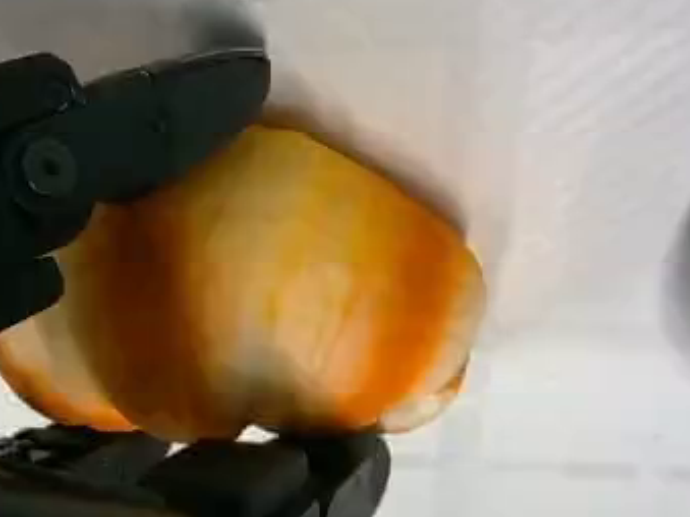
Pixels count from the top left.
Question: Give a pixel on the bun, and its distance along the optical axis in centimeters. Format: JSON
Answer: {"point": [263, 308], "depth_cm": 11.4}

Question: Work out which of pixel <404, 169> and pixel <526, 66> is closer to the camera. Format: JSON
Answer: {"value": "pixel <526, 66>"}

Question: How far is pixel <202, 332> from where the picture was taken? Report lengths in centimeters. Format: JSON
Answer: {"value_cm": 11.5}

